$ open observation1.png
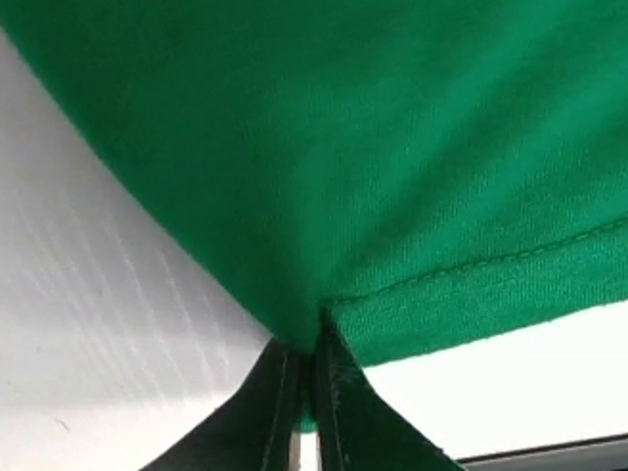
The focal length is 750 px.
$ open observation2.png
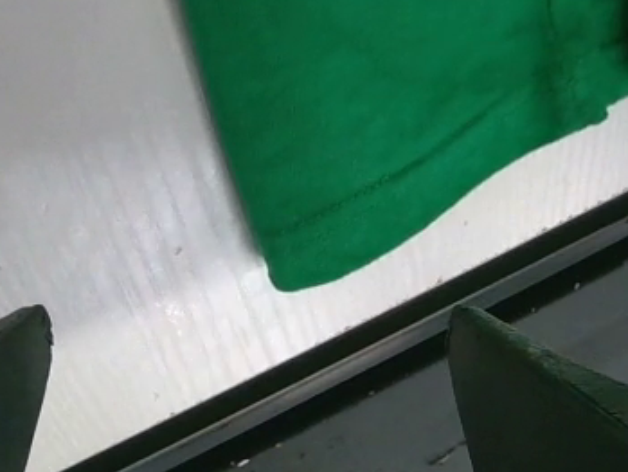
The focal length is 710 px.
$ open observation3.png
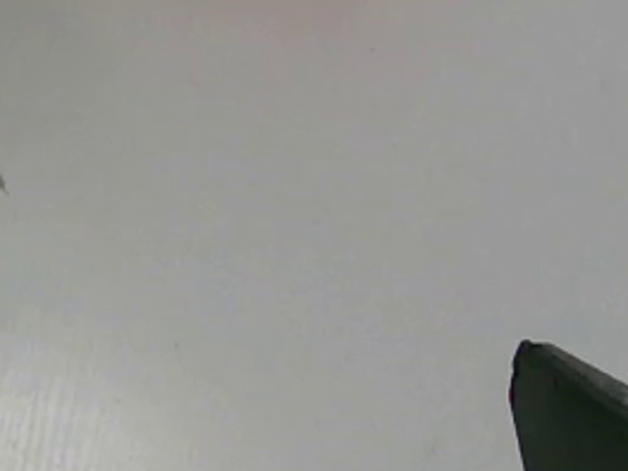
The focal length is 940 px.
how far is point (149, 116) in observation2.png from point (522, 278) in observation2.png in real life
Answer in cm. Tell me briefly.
17.1 cm
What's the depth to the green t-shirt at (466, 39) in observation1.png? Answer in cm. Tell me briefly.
Roughly 10.8 cm from the viewpoint.
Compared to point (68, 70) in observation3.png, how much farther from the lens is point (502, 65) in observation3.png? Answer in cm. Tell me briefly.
13.9 cm, approximately.
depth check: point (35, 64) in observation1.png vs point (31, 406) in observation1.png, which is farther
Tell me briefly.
point (31, 406) in observation1.png
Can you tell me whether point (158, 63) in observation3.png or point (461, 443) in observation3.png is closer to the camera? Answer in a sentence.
Point (158, 63) in observation3.png is closer to the camera.
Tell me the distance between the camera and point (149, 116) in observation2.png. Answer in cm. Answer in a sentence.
The depth is 16.2 cm.
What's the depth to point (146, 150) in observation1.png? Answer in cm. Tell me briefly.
Approximately 11.6 cm.
